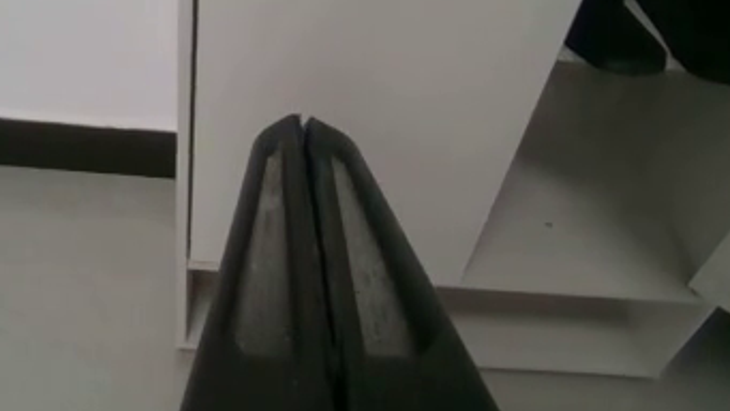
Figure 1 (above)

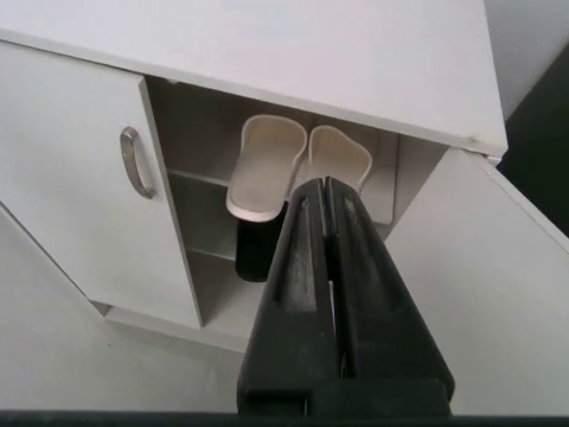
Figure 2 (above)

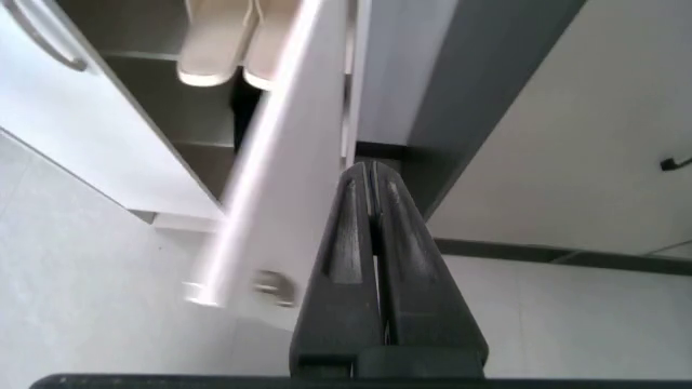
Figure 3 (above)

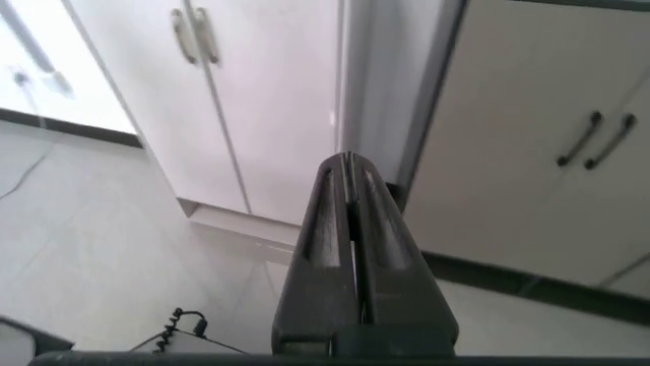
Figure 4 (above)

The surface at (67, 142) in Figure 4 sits 133 cm from the camera.
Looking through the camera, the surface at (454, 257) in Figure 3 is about 113 cm away.
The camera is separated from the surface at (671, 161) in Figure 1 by 77 cm.
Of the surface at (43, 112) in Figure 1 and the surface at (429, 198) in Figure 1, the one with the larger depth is the surface at (43, 112) in Figure 1.
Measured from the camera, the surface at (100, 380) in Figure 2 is 91 cm away.
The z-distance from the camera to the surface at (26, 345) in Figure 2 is 96 cm.
